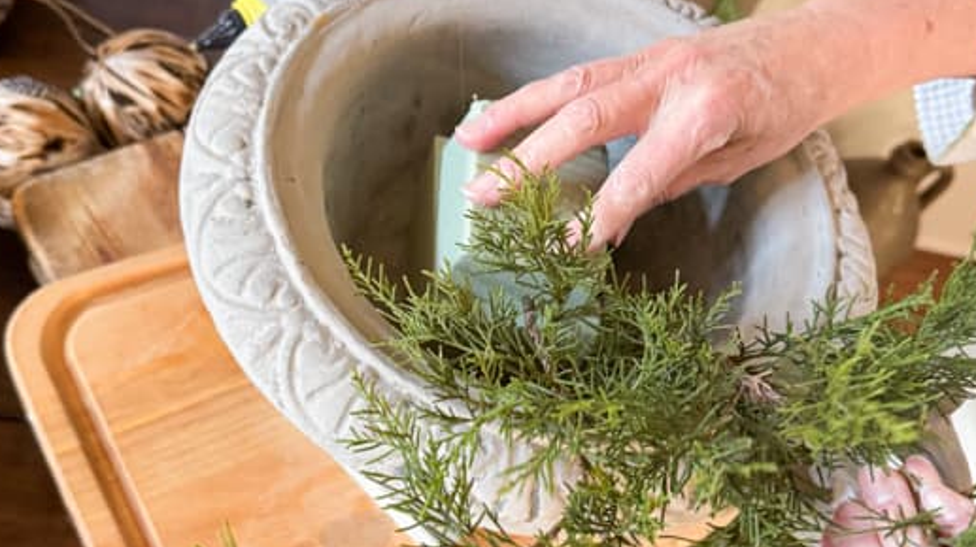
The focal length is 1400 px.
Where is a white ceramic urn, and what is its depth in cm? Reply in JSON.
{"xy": [378, 121], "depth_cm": 67.0}
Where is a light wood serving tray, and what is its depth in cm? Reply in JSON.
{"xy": [201, 480], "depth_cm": 71.2}
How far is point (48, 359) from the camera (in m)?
0.733
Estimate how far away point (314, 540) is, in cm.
70.8
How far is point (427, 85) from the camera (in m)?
0.674
